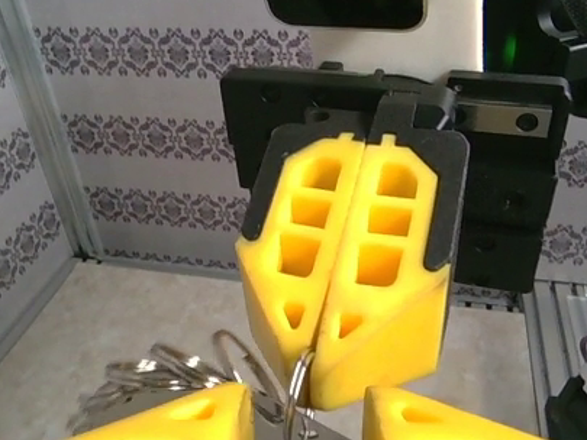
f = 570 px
Let me know whether point x=77, y=23 is farther from the camera than 170 cm. Reply YES or NO. NO.
What's farther from the viewpoint: point x=351, y=109 or point x=558, y=414? Point x=558, y=414.
Need to know if point x=116, y=313 is further from the camera than point x=451, y=60. Reply YES or NO. YES.
Say how far point x=506, y=55 is from point x=451, y=60. No need to be exact. About 9 cm.
What is the distance between the camera and point x=16, y=223? No need to be exact. About 87 cm.
